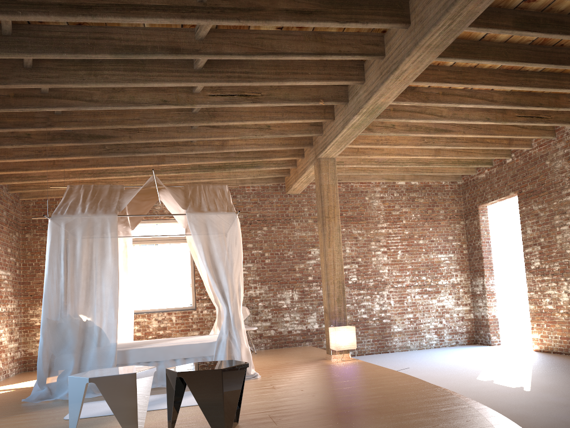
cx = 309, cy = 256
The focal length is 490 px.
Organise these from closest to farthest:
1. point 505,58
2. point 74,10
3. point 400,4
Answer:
point 74,10, point 400,4, point 505,58

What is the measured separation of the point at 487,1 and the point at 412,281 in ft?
24.3

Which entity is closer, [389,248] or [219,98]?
[219,98]

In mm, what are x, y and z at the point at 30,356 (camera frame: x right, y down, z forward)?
(-4956, 1774, 8731)

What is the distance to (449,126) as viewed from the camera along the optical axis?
25.9 ft

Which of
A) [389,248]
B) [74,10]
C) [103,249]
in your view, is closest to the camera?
[74,10]

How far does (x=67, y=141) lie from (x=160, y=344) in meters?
2.94

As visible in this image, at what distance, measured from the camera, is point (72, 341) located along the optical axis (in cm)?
566

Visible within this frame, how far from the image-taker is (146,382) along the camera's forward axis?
11.9 ft

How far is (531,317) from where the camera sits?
9158mm

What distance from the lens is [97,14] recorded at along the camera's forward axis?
383 centimetres

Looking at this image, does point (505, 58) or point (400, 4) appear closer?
point (400, 4)

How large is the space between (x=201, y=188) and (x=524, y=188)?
6.00 metres

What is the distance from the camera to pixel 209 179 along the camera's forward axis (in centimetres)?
920

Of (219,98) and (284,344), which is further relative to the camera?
(284,344)

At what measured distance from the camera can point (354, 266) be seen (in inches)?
410

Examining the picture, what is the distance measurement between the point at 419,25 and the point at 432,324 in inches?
295

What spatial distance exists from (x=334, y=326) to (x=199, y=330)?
10.7 ft

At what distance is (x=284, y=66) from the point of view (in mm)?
5416

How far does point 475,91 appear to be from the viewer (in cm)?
669

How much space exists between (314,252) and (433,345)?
331 cm

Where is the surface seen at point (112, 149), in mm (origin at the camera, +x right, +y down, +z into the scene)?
(-2873, -1551, 7132)

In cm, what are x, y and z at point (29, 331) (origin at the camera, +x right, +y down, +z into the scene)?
(-499, 133, 876)
